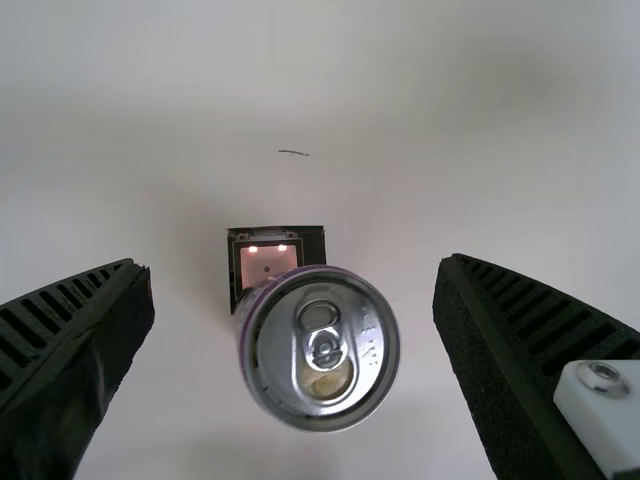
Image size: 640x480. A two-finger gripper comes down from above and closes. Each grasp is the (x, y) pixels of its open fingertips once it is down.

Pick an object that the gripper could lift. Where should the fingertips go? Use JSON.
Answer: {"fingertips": [[250, 422], [355, 257]]}

